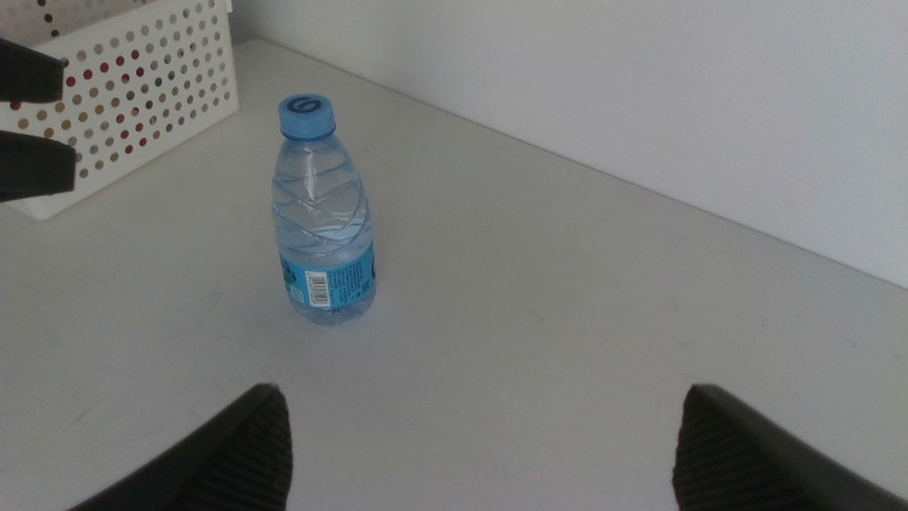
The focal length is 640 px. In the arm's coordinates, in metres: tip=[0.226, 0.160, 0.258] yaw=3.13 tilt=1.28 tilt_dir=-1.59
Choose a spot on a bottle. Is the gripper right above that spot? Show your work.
Bottle: at (324, 213)
Spot straight below the gripper: below the picture
Gap right in the picture ~ -0.085 m
Gap up in the picture ~ 0.265 m
Picture right, in the arm's axes = (cos(yaw), sin(yaw)) = (cos(3.13), sin(3.13)) = (-1.000, 0.012)
Picture up, in the arm's axes = (-sin(yaw), cos(yaw)) = (-0.012, -1.000)
Move = gap right * picture right + gap up * picture up = -0.085 * (-1.000, 0.012) + 0.265 * (-0.012, -1.000) = (0.082, -0.266) m
Target = tip + move = (0.226, 0.160) + (0.082, -0.266) = (0.308, -0.106) m
Length of the move = sqrt(0.082**2 + (-0.266)**2) = 0.278 m
Lined up (within 0.02 m)? 0.278 >= 0.02, so no
